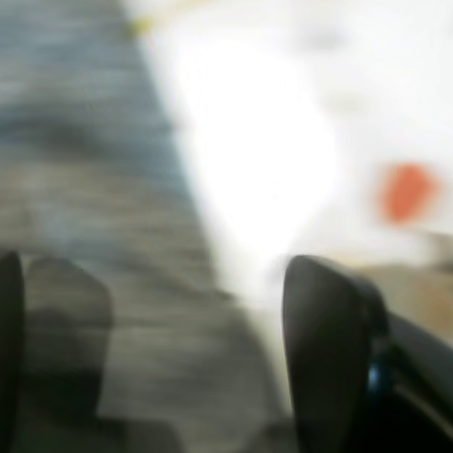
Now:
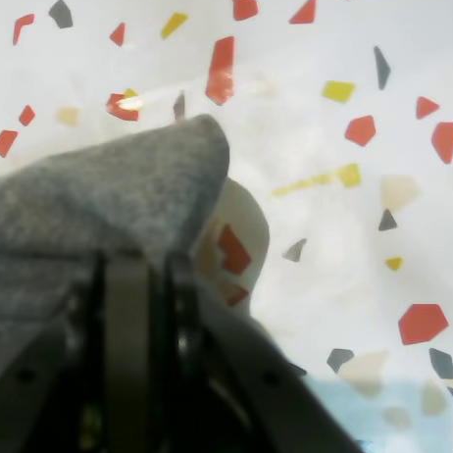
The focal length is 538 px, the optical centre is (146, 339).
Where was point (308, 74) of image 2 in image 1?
out of view
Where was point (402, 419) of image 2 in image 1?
hidden
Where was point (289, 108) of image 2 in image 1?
out of view
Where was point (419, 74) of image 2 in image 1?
out of view
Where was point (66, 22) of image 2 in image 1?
out of view
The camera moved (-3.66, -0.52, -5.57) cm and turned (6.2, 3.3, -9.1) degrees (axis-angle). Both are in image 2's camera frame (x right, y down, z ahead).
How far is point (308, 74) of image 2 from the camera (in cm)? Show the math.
Same point in image 1: out of view, so can't triangulate
Depth ≈ 17.0 cm
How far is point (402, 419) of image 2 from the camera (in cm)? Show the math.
Same point in image 1: hidden, so can't triangulate
Depth ≈ 16.8 cm
